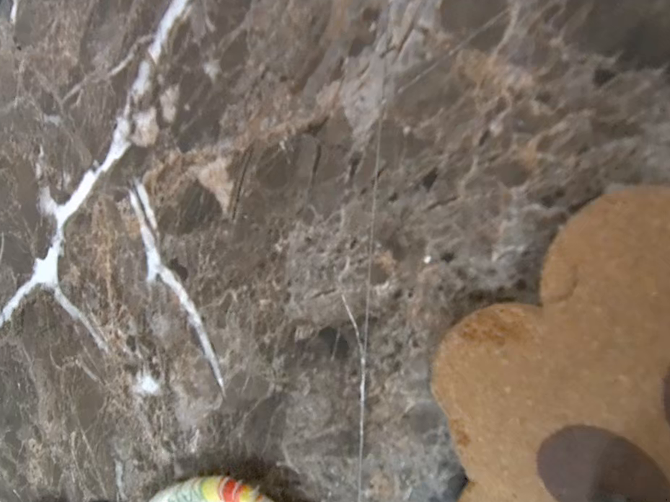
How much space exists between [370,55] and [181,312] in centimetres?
9.9

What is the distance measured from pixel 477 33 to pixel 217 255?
9.4 cm

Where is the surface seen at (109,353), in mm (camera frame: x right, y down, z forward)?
(-85, 37, 189)

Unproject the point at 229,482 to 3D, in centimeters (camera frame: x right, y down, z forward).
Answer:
(-3.2, 6.7, 15.3)

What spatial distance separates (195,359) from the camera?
0.164 metres

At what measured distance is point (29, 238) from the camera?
20.9 centimetres

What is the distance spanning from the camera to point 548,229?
99 mm

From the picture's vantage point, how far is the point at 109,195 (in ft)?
0.576

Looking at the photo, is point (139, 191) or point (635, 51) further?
point (139, 191)

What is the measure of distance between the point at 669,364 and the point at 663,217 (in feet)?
0.082

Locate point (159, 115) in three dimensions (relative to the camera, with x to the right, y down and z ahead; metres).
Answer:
(-0.055, -0.040, 0.156)

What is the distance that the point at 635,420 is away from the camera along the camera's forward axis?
3.49 inches

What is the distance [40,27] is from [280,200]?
0.123 metres

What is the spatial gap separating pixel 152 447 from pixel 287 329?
0.276ft

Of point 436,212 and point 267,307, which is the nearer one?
point 436,212

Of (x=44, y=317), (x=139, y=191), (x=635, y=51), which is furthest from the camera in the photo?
(x=44, y=317)

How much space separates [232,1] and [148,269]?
8.6 cm

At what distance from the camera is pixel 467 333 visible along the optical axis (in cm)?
10.6

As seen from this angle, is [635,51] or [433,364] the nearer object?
[635,51]

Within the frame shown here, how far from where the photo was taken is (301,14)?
123mm

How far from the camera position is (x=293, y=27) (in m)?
0.125

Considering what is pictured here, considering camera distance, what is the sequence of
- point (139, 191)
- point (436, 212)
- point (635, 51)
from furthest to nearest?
point (139, 191) > point (436, 212) > point (635, 51)

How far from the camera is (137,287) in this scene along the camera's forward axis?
0.175m
